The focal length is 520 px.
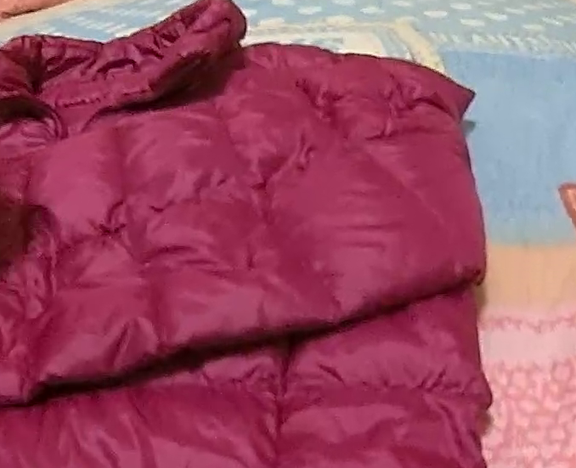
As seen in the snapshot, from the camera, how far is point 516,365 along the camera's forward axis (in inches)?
5.78

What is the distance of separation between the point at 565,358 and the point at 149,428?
12.9 cm

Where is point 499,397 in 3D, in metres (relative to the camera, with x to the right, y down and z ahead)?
(0.062, 0.045, 0.137)

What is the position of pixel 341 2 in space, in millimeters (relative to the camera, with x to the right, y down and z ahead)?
(64, -293, 605)

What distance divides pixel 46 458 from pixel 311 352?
79mm

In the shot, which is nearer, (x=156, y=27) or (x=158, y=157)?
(x=158, y=157)

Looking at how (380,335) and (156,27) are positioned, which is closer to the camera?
(380,335)

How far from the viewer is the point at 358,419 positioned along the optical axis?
122 millimetres

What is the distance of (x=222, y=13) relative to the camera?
0.310m

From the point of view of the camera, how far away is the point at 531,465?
0.380 ft

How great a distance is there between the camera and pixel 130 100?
0.978 ft

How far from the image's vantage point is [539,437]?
12.3cm

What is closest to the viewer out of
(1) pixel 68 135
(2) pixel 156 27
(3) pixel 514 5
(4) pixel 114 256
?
(4) pixel 114 256

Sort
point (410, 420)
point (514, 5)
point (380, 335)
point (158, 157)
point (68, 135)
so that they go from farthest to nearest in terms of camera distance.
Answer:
point (514, 5) → point (68, 135) → point (158, 157) → point (380, 335) → point (410, 420)

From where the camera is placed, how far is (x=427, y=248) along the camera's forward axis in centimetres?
15.6

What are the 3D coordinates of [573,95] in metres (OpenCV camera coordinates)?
(0.208, -0.114, 0.340)

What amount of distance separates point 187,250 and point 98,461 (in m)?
0.074

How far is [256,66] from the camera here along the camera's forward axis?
0.326m

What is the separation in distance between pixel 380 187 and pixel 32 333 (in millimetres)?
125

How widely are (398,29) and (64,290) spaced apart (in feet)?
1.426

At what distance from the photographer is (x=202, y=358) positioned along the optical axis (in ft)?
0.474

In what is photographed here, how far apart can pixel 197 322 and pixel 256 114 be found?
120 millimetres

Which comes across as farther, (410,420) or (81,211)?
(81,211)
